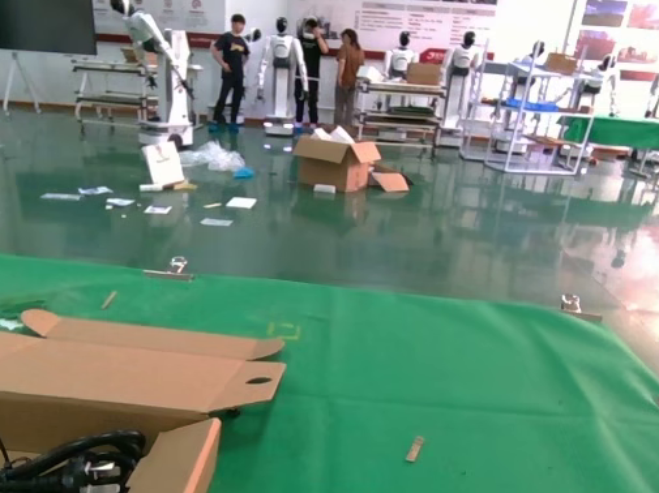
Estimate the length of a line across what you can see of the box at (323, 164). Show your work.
True span ≈ 56.5 cm
Opposite edges: (299, 162), (368, 168)
Span in pixels = √((368 − 299)² + (168 − 162)²) = 69 px
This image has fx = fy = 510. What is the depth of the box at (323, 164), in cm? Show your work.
Distance = focal length × true span / span in pixels = 510 × 56.5 / 69 = 417.6 cm
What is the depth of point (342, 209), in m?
3.739
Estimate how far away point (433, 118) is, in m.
5.262
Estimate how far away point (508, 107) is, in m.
4.764
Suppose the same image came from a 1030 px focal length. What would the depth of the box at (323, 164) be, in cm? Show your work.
Distance = focal length × true span / span in pixels = 1030 × 56.5 / 69 = 843.4 cm
